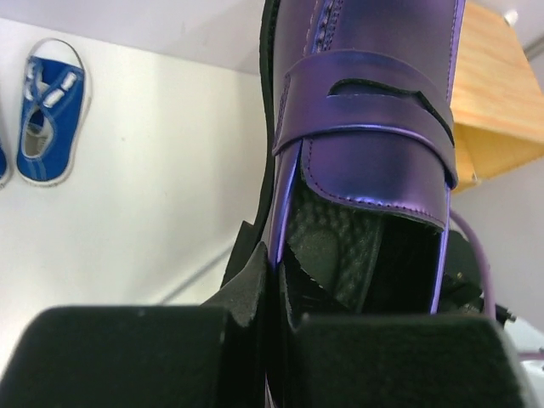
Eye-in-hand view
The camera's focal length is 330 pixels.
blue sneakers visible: Yes.
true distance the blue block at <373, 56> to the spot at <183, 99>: Not found.
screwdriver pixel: Screwdriver not found.
